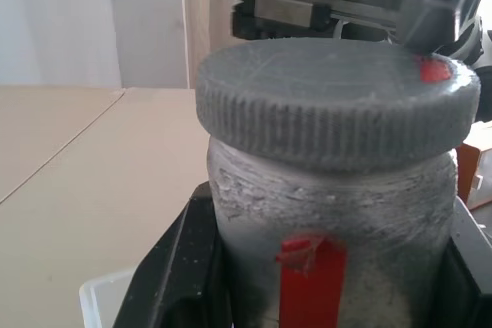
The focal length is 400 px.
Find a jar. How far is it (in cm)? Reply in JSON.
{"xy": [331, 251], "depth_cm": 5.8}
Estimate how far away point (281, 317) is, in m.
0.06
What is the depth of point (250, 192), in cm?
6.0
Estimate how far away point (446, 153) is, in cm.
6.1
